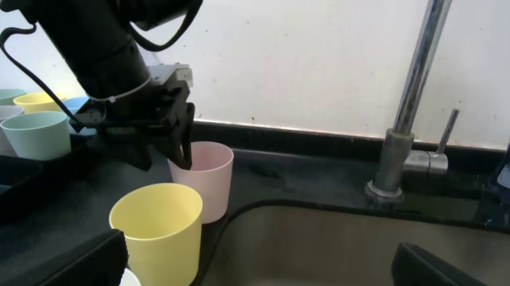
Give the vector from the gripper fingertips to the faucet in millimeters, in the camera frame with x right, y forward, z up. (198, 285, 27)
